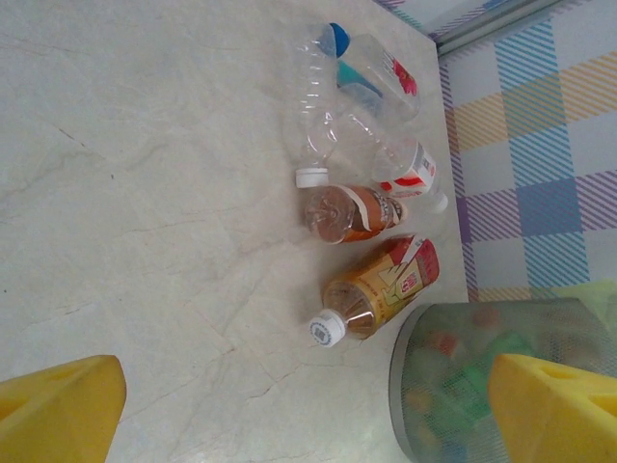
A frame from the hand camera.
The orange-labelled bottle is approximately 2.4 inches in width.
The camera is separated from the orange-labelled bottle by 14.4 inches.
